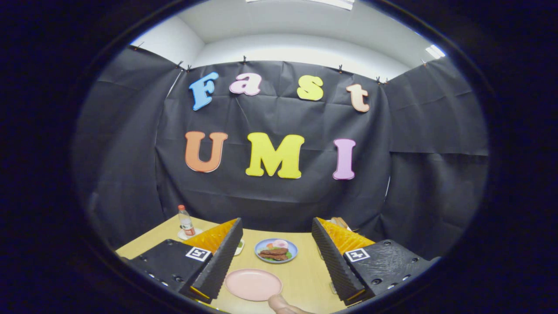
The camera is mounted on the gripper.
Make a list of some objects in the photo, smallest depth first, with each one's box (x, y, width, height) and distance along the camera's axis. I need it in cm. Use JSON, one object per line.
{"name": "plastic bottle", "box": [178, 205, 17, 32], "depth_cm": 46.4}
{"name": "blue plate", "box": [255, 238, 43, 26], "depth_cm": 56.6}
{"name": "orange letter", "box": [185, 131, 43, 41], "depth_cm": 83.2}
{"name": "blue letter", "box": [189, 72, 29, 39], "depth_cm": 85.8}
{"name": "pink letter", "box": [333, 139, 23, 41], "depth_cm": 87.4}
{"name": "yellow letter", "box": [245, 133, 59, 46], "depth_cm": 87.8}
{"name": "pink letter", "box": [229, 73, 33, 23], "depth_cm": 88.5}
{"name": "orange letter", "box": [346, 84, 24, 28], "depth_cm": 90.8}
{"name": "yellow letter", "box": [297, 75, 26, 26], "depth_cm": 91.0}

